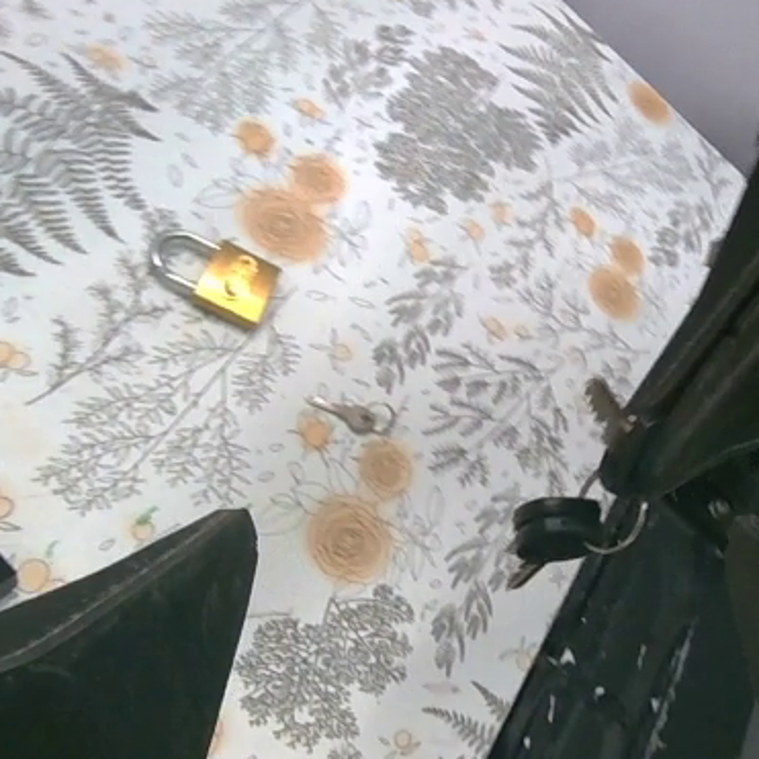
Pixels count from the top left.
Suppose a bug flipped the camera feed horizontally. Would the loose key @ column 348, row 418 then show up to the right or left of the brass padlock? Answer: left
Suppose the brass padlock and the loose key @ column 348, row 418 switched positions. On which side of the loose key @ column 348, row 418 would the brass padlock then be, right or left? Answer: right
